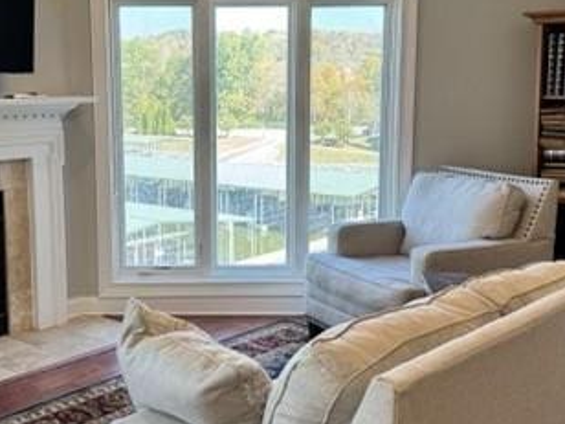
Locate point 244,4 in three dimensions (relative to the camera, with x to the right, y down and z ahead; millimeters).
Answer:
(-222, -1210, 4593)

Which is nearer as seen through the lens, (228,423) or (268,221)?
(228,423)

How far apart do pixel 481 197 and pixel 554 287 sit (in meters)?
2.03

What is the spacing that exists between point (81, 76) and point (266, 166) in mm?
1216

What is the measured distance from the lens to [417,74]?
4696 millimetres

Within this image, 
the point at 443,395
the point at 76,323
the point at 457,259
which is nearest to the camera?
the point at 443,395

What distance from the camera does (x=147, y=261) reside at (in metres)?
4.80

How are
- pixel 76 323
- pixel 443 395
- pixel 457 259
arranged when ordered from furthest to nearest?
pixel 76 323 > pixel 457 259 > pixel 443 395

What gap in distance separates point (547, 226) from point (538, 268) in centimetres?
203

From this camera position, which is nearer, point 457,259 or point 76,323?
point 457,259

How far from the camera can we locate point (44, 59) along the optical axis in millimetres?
4352

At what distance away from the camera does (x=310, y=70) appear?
15.4ft

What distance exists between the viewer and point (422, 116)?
474 cm

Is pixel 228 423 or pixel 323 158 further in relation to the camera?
pixel 323 158

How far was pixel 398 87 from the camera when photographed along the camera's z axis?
4.70m

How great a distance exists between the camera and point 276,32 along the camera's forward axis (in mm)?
4662

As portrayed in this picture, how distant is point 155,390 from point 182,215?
9.95 feet

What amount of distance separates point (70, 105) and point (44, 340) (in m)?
1.28

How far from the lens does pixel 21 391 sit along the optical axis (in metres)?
3.54

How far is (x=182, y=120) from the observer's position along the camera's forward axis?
184 inches

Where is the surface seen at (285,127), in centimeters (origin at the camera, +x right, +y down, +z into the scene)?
(1, -51, 475)

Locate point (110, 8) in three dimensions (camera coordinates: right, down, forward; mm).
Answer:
(-989, -1173, 4476)

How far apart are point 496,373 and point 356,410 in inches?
12.4
